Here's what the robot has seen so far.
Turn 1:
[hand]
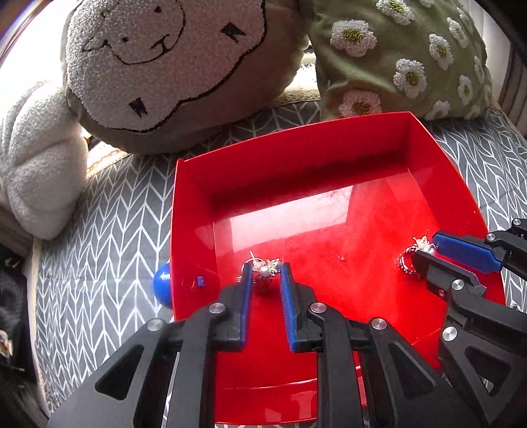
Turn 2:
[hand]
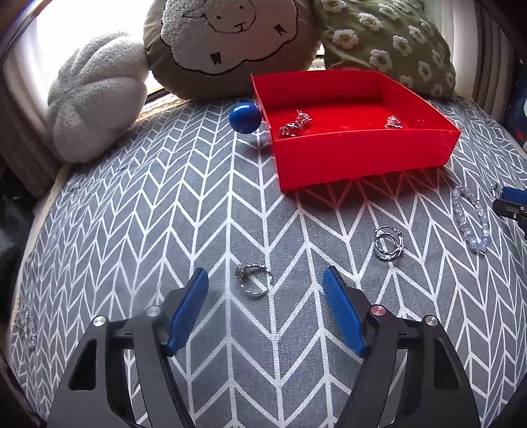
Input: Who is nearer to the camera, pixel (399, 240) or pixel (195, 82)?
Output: Between pixel (399, 240) and pixel (195, 82), the one more in the foreground is pixel (399, 240).
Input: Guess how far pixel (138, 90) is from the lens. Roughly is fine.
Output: The image puts pixel (138, 90) at a depth of 11 inches.
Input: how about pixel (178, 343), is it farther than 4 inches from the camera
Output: no
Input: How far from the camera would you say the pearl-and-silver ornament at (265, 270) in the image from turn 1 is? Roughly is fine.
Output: Measured from the camera, the pearl-and-silver ornament at (265, 270) in the image from turn 1 is 5 inches away.
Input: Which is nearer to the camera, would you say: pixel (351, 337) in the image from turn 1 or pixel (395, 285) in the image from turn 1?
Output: In the comparison between pixel (351, 337) in the image from turn 1 and pixel (395, 285) in the image from turn 1, the closer to the camera is pixel (351, 337) in the image from turn 1.
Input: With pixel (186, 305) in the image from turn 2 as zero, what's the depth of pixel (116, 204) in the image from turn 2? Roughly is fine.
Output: Pixel (116, 204) in the image from turn 2 sits deeper in the scene than pixel (186, 305) in the image from turn 2, by 5 inches.
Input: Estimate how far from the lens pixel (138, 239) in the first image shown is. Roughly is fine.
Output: Pixel (138, 239) in the first image shown is at a depth of 8 inches.
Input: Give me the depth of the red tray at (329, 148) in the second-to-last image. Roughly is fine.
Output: The estimated depth of the red tray at (329, 148) in the second-to-last image from the camera is 6 inches.
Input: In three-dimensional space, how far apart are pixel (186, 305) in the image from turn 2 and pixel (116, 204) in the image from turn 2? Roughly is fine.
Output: As the crow flies, pixel (186, 305) in the image from turn 2 to pixel (116, 204) in the image from turn 2 is 8 inches.
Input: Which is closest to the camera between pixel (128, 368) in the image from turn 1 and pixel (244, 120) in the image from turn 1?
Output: Pixel (128, 368) in the image from turn 1 and pixel (244, 120) in the image from turn 1 differ in depth, and the closer of them is pixel (128, 368) in the image from turn 1.
